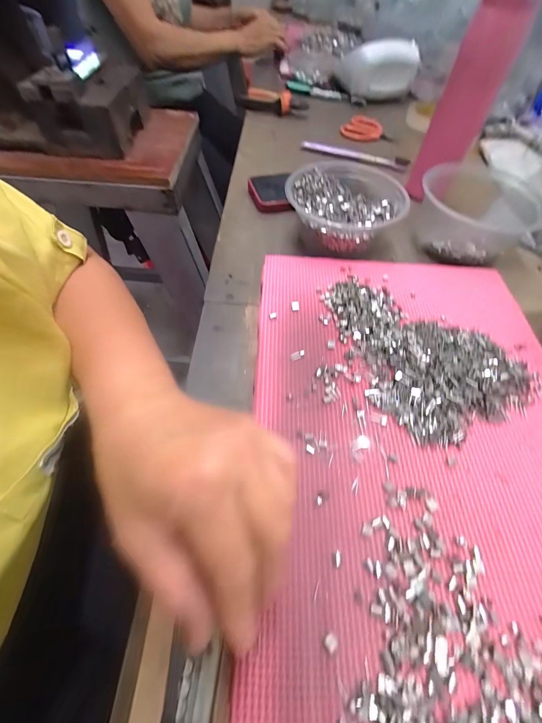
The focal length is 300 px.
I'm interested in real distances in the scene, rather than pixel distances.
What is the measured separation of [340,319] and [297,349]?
0.182 ft

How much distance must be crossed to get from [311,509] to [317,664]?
0.07 m

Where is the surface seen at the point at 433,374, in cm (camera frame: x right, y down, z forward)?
(13.4, 1.1, 24.5)

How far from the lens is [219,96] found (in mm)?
962

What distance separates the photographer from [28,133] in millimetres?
523

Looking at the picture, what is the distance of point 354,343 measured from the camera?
0.27 m

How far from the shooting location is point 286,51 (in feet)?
2.73

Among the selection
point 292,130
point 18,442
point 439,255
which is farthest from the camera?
point 292,130

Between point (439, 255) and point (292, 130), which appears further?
point (292, 130)

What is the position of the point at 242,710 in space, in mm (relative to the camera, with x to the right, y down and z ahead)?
(-14, 174, 149)

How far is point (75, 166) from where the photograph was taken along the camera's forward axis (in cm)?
54.5

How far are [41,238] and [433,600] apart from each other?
13.97 inches

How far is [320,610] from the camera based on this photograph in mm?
171

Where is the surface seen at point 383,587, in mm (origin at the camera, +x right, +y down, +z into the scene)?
(66, 134, 177)

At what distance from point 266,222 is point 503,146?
1.540 ft

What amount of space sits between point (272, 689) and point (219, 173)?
1173 millimetres

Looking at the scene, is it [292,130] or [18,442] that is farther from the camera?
[292,130]

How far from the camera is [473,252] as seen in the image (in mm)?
351

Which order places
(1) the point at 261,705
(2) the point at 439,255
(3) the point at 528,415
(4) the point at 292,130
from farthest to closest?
(4) the point at 292,130 → (2) the point at 439,255 → (3) the point at 528,415 → (1) the point at 261,705

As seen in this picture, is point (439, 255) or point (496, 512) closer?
point (496, 512)

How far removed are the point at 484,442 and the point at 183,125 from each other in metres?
0.76

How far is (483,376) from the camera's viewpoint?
0.24 meters

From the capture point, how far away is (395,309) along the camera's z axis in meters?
0.30
